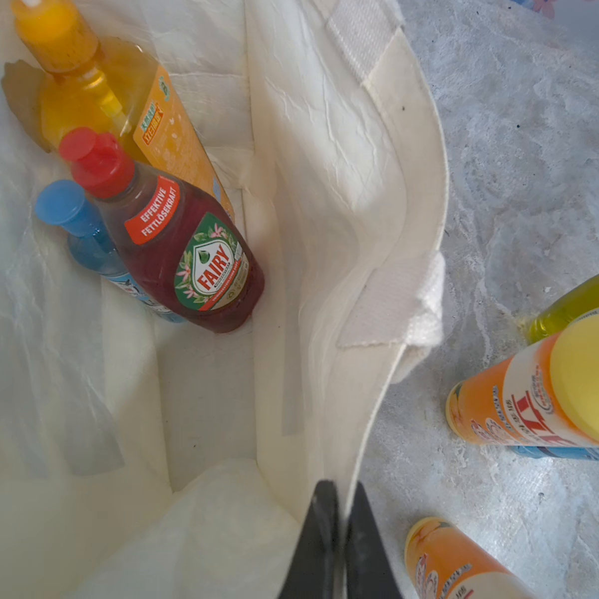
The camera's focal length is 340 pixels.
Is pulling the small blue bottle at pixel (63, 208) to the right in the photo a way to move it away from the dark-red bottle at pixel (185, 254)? No.
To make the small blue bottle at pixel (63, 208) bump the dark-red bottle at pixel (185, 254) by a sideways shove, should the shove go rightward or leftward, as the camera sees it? Rightward.
